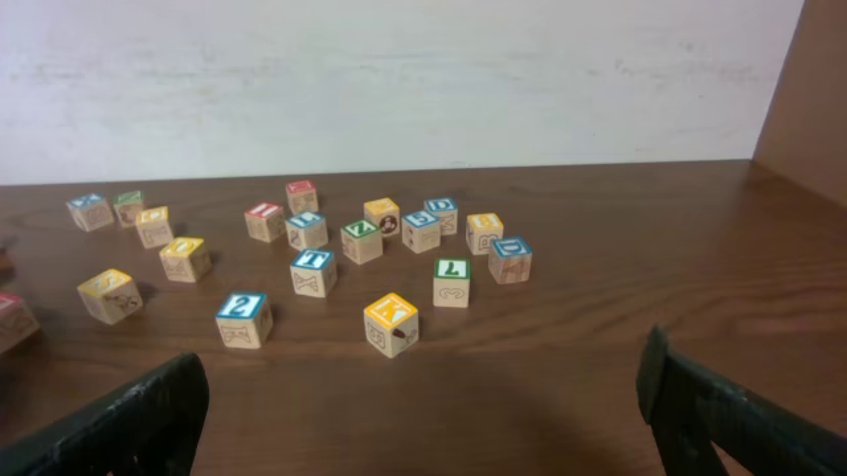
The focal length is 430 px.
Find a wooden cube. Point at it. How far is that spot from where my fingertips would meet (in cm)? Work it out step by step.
Where the fingertips would meet: pixel (418, 393), depth ≈ 9.5 cm
Wooden cube: pixel (110, 295), depth ≈ 34.2 cm
Ahead = object depth - fingertip depth = 34.2 - 9.5 = 24.7 cm
Right of the fingertips ≈ -24.8 cm
Down from the fingertips ≈ 1.3 cm
Straight-line distance = sqrt(ahead^2 + right^2 + down^2) = sqrt(24.7^2 + (-24.8)^2 + 1.3^2) = 35.0 cm
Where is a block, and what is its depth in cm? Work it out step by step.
Location: (392, 332)
Opposite edges: (377, 300), (407, 348)
Span in the image = sqrt((407 - 377)^2 + (348 - 300)^2) = 57 px
Real span ≈ 4.2 cm
Distance from the camera = focal length * real span / span in the image = 430 * 4.2 / 57 = 31.7 cm
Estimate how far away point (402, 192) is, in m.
0.555
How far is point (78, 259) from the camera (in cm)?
43.6
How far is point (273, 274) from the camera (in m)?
0.409
